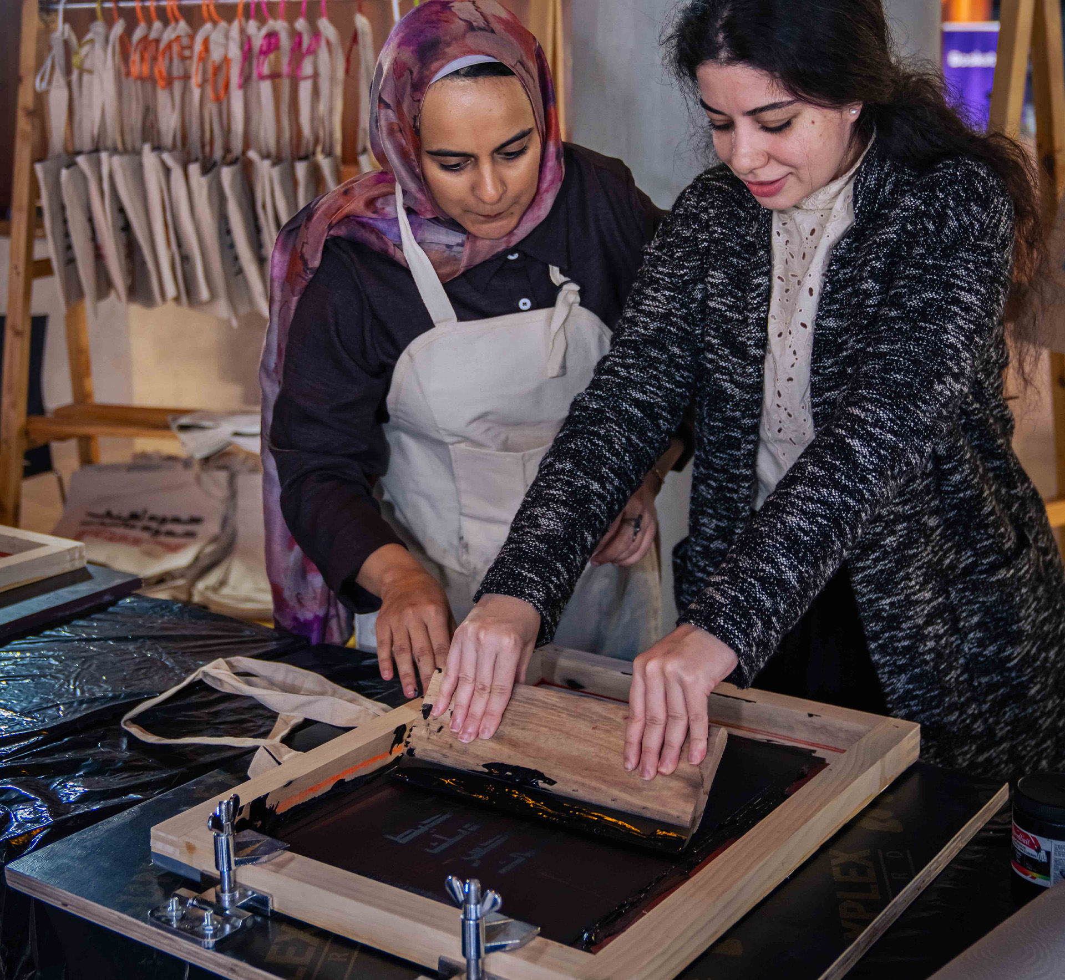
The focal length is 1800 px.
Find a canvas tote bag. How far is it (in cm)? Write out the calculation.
Pixel: (273, 696)
Edge pixels: (126, 712), (384, 704)
Apparent size = √((384 − 126)² + (712 − 704)²) = 258 px
Actual size ≈ 29.0 cm
Distance = focal length × actual size ÷ apparent size = 1800 × 29.0 ÷ 258 = 202.3 cm
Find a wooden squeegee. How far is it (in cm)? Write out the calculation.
Pixel: (560, 769)
Edge pixels: (407, 737), (704, 798)
Apparent size = √((704 − 407)² + (798 − 737)²) = 303 px
Actual size ≈ 29.7 cm
Distance = focal length × actual size ÷ apparent size = 1800 × 29.7 ÷ 303 = 176.4 cm
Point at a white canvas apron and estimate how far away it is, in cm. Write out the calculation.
Pixel: (496, 452)
Edge pixels: (397, 187), (570, 646)
Apparent size = √((570 − 397)² + (646 − 187)²) = 491 px
Actual size ≈ 65.4 cm
Distance = focal length × actual size ÷ apparent size = 1800 × 65.4 ÷ 491 = 239.8 cm
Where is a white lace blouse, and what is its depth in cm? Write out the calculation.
Pixel: (796, 321)
Edge pixels: (760, 506), (863, 155)
Apparent size = √((863 − 760)² + (506 − 155)²) = 366 px
Actual size ≈ 41.6 cm
Distance = focal length × actual size ÷ apparent size = 1800 × 41.6 ÷ 366 = 204.6 cm
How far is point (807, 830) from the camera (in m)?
1.67
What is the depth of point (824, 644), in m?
2.18
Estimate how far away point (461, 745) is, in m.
1.81
